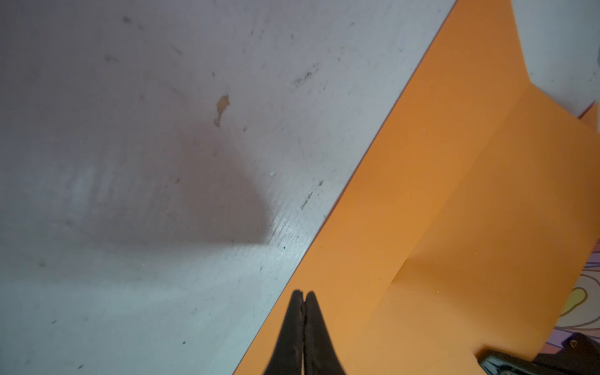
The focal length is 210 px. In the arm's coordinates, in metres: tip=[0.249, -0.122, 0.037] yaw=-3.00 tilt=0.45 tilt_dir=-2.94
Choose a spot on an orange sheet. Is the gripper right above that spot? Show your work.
Orange sheet: pixel (476, 180)
Going straight down, the gripper lands at: (280, 261)
Gap right in the picture ≈ 0.158 m
Gap up in the picture ≈ 0.019 m
Picture right, in the arm's axes = (cos(yaw), sin(yaw)) = (cos(-3.00), sin(-3.00)) = (-0.990, -0.141)
Picture up, in the arm's axes = (-sin(yaw), cos(yaw)) = (0.141, -0.990)
Move = gap right × picture right + gap up × picture up = 0.158 × (-0.990, -0.141) + 0.019 × (0.141, -0.990) = (-0.154, -0.041) m
New position = tip + move = (0.249, -0.122) + (-0.154, -0.041) = (0.095, -0.163) m
Distance to move = √((-0.154)² + (-0.041)²) = 0.159 m
Lined up (within 0.02 m)? 0.159 ≥ 0.02, so no
